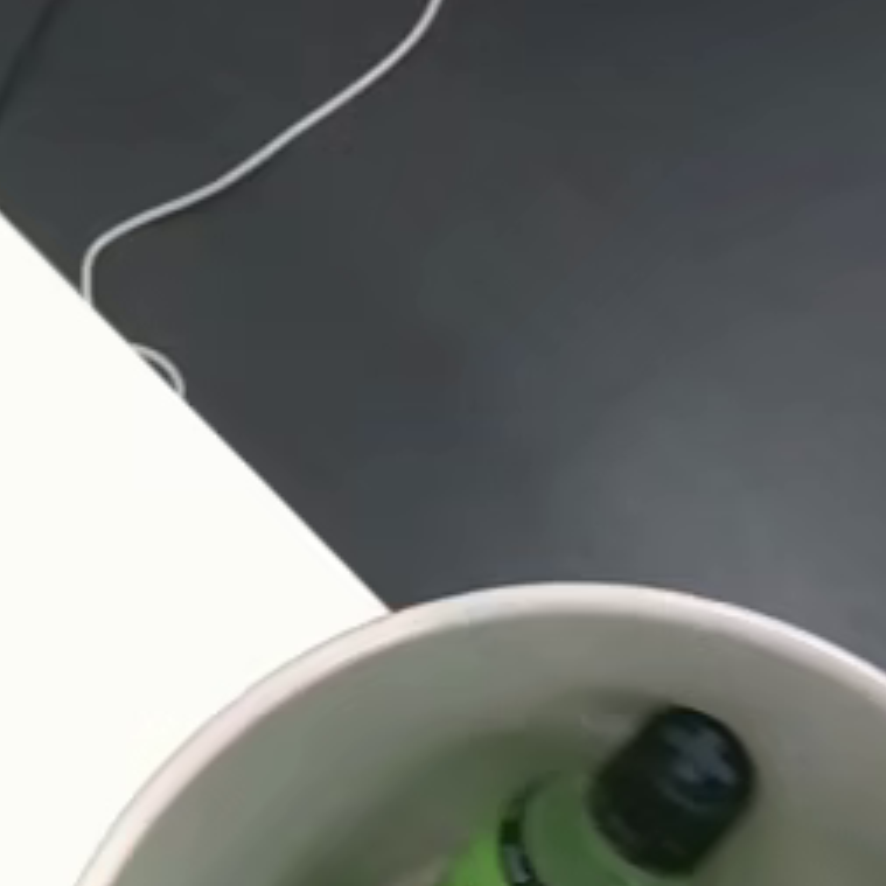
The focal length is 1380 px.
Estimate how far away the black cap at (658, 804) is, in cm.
29.3
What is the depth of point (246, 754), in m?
0.270
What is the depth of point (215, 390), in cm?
134.1
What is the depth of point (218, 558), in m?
0.516
